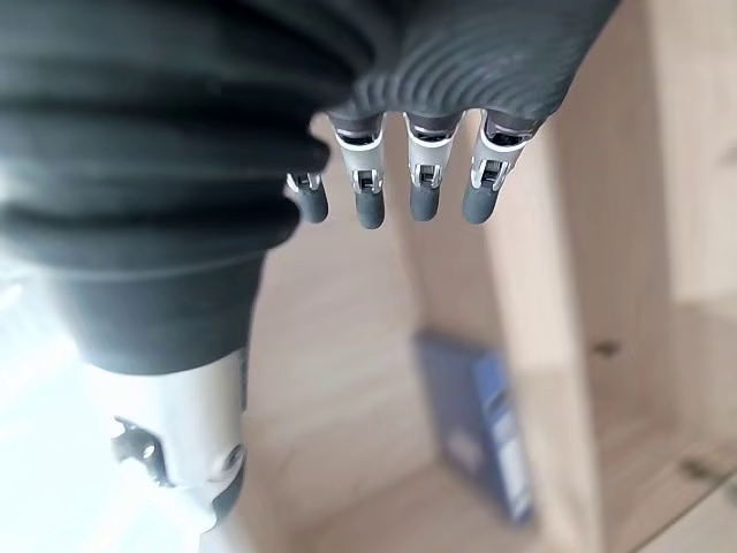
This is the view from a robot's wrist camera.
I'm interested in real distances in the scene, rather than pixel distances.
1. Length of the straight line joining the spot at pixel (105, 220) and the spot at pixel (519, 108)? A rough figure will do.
~4 inches
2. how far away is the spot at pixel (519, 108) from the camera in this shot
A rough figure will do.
~4 inches
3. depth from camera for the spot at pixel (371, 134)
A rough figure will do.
~5 inches
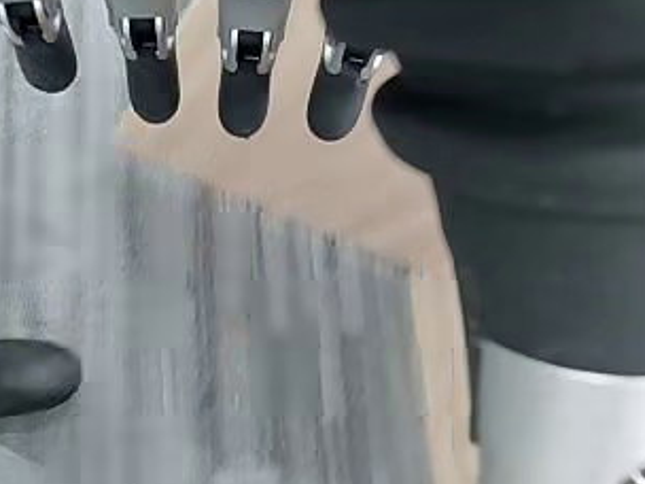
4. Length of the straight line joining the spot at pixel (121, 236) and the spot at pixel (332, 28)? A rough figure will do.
~24 inches
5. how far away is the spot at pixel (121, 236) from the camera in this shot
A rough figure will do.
~26 inches
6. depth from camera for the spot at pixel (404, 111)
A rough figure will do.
~3 inches
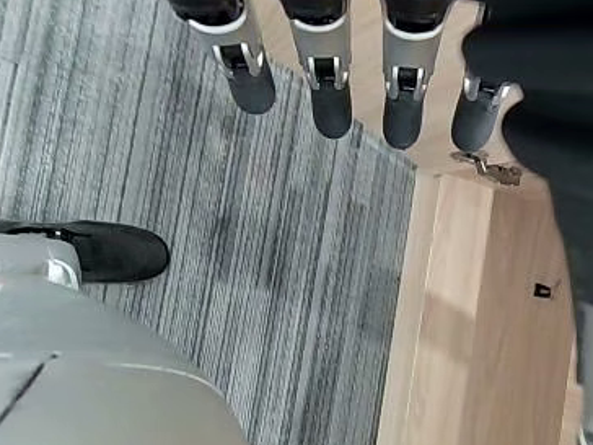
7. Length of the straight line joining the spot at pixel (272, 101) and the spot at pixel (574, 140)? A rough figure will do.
~5 inches
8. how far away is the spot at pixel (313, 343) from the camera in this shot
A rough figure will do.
~28 inches
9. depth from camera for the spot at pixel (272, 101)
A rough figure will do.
~7 inches
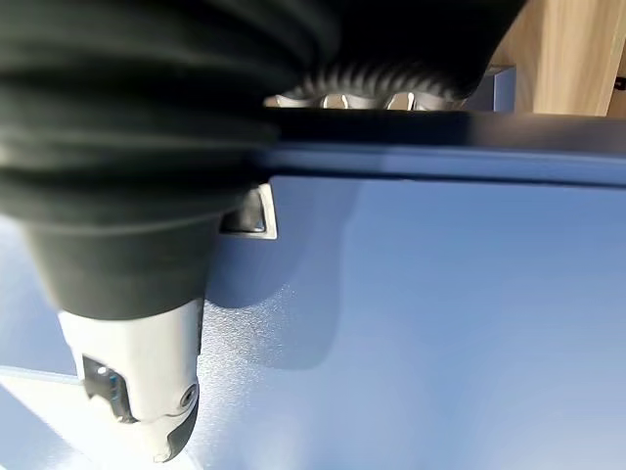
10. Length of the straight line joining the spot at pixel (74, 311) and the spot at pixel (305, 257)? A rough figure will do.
~2 inches
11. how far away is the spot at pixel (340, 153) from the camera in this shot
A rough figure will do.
~3 inches
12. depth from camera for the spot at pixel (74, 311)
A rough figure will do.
~3 inches
